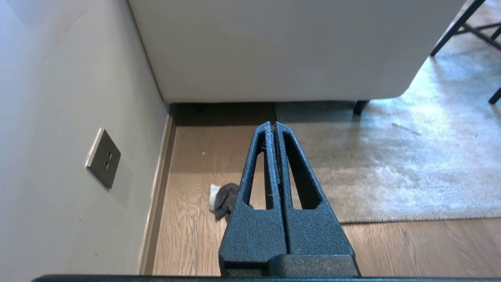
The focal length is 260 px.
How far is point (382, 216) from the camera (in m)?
0.80
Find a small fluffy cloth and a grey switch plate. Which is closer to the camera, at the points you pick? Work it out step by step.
Small fluffy cloth: pixel (223, 194), depth ~ 76.6 cm
Grey switch plate: pixel (103, 158), depth ~ 47.0 cm
Compare the depths: 47.0 < 76.6
Closer: grey switch plate
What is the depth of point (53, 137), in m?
0.35
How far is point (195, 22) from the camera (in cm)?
64.0
